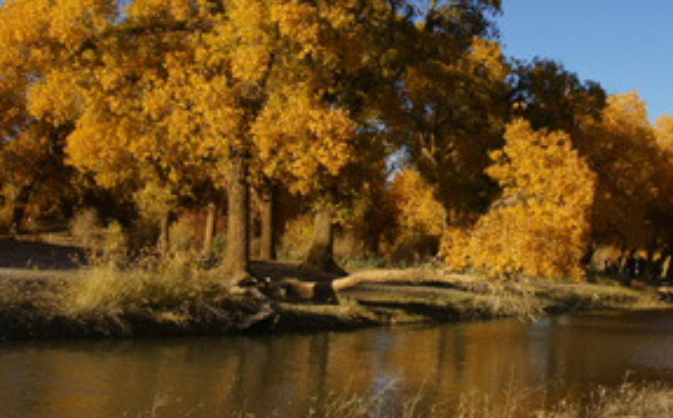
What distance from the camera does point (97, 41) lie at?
22.5 metres

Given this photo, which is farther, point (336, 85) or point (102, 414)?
point (336, 85)

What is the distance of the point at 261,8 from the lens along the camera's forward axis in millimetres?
20104

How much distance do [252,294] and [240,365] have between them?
20.5 ft

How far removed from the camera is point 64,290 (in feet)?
64.3

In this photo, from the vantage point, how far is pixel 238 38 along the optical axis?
824 inches

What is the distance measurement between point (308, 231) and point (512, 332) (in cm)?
2319

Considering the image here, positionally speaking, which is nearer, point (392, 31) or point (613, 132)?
point (392, 31)

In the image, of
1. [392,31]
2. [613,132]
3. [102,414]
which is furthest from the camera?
[613,132]

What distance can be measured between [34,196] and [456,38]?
28566mm

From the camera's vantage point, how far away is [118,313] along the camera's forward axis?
19.0 meters

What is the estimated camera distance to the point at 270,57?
70.2 feet

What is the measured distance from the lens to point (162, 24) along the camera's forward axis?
2296 cm

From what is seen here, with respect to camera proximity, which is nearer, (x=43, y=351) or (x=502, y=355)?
(x=43, y=351)

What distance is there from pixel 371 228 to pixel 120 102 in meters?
34.7

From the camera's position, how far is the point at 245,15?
20.0 metres

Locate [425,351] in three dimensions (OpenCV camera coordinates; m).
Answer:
(1.98, 3.10, 20.03)

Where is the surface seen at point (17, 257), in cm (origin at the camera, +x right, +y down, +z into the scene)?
(-897, 130, 2689)

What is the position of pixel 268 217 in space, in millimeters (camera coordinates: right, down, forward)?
(-2088, 224, 28768)

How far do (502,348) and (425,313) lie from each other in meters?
6.52

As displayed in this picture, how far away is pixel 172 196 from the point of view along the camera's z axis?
37.2 metres

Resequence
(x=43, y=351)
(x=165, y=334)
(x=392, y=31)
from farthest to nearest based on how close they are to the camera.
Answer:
(x=392, y=31)
(x=165, y=334)
(x=43, y=351)

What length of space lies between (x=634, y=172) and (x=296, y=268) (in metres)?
22.6
